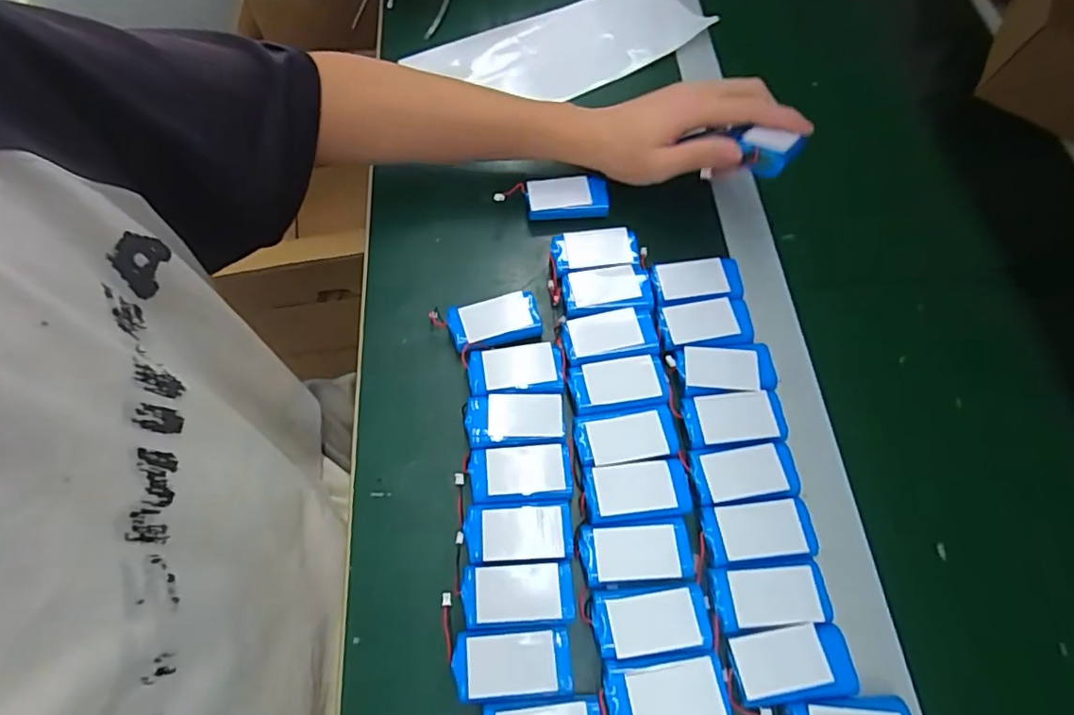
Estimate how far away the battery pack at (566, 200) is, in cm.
48.2
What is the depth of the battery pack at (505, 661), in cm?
33.3
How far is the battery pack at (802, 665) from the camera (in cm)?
32.7
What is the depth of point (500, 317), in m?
0.422
